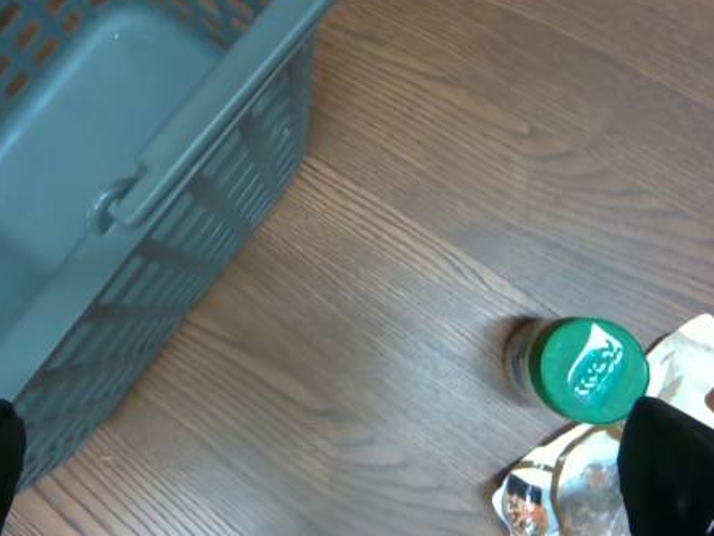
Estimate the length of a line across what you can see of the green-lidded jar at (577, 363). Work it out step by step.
Physical size ≈ 6.2 cm
Edge pixels: (577, 318), (577, 420)
Apparent size = 420 − 318 = 102 px
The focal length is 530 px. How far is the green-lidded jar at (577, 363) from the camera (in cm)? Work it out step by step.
Distance = focal length × physical size / apparent size = 530 × 6.2 / 102 = 32.2 cm
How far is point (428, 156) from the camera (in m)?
0.44
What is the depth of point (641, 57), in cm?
44.1
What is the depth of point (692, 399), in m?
0.37
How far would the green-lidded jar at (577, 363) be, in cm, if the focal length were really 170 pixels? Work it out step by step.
Distance = focal length × physical size / apparent size = 170 × 6.2 / 102 = 10.3 cm
